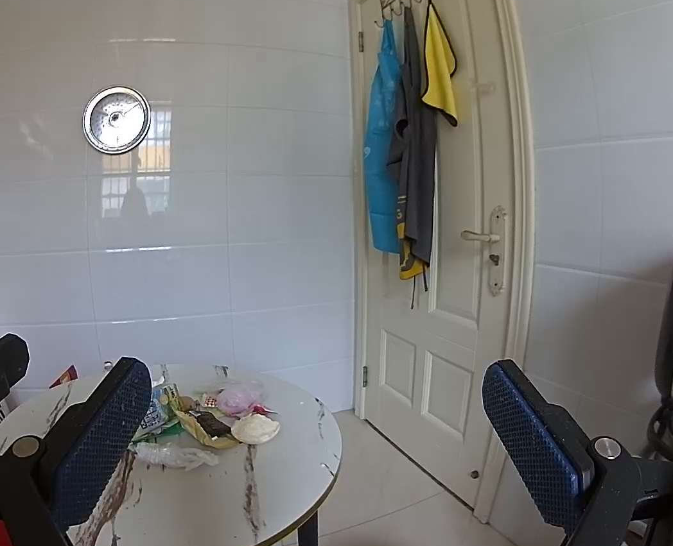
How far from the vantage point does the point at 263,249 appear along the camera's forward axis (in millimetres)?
1553

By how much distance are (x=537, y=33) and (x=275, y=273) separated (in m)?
1.261

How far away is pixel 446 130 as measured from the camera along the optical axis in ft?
3.651

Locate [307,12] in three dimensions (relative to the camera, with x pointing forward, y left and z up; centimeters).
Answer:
(148.3, 11.4, 115.2)

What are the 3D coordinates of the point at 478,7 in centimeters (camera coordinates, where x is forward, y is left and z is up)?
(88.4, -41.3, 74.0)

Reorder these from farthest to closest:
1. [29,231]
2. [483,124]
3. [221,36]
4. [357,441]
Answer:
[357,441], [221,36], [29,231], [483,124]

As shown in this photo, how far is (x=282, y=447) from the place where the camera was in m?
0.484

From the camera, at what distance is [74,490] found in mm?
60

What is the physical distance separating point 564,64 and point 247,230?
1231 mm

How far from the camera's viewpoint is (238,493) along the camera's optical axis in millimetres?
388

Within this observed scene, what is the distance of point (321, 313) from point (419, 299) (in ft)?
1.674

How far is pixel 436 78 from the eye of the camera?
1.057 m

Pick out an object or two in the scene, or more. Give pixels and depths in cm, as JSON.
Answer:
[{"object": "closed door", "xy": [447, 222], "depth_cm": 116.5}]

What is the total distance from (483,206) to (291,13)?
120.1 centimetres

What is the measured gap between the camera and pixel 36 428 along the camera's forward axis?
438 mm

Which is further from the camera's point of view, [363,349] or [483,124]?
[363,349]

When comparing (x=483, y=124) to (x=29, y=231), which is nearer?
(x=483, y=124)

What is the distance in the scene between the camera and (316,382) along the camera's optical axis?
5.708 ft
